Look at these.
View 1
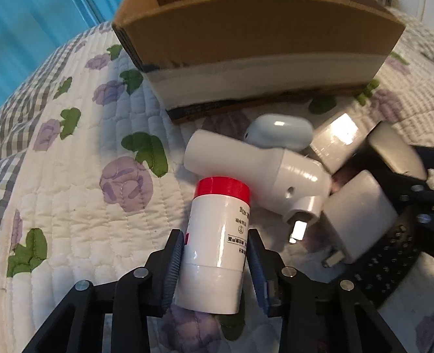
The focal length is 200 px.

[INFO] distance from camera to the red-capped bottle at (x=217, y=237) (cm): 10
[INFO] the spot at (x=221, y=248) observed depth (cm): 10
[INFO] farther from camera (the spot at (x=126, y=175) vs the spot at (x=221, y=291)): spot at (x=126, y=175)
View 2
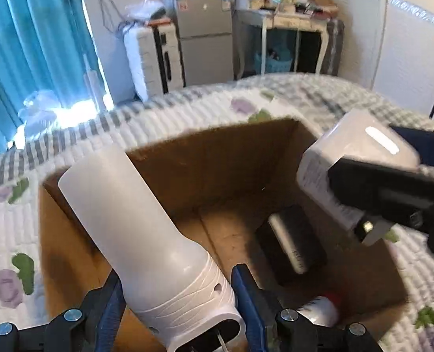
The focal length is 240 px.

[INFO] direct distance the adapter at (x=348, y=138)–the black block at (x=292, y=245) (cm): 14
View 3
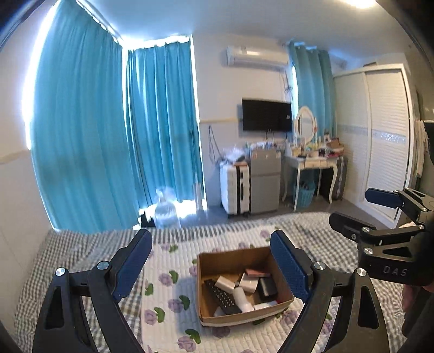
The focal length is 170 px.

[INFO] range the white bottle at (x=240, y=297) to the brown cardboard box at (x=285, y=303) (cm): 13
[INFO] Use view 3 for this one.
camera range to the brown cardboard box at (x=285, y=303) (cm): 28
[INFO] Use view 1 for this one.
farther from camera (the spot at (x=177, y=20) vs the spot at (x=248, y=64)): spot at (x=248, y=64)
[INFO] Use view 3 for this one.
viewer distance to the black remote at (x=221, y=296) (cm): 37
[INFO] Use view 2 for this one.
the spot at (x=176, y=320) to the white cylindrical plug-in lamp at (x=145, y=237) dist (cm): 3
